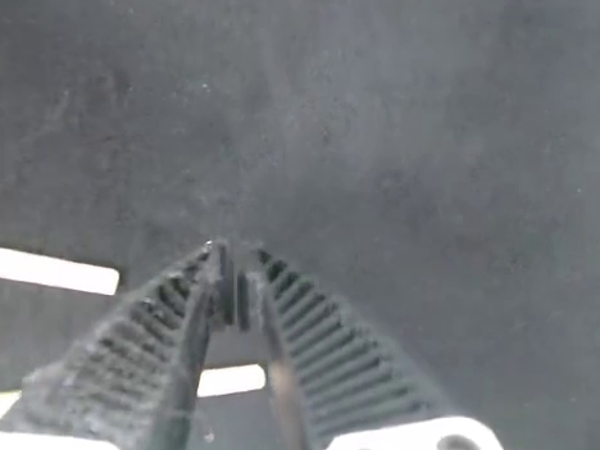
(1) If you stretched a string from pixel (140, 205) straight to pixel (599, 227), how long would it be? No need to be exact. Reply in plain English.
Solution: Roughly 14 centimeters.
(2) Depth of pixel (25, 53) from the viewer? No need to be exact. Reply in plain English.
Solution: Close to 16 centimeters.
(3) Depth estimate for pixel (599, 227), please. No need to be exact. Reply in plain English.
Solution: 18 centimeters.
(4) Camera-to-pixel (140, 205) range? No need to be exact. Reply in plain English.
Solution: Around 16 centimeters.
(5) Please estimate how far pixel (54, 108) lies from pixel (462, 48). No need to be exact. Reply in plain English.
Solution: Roughly 12 centimeters.
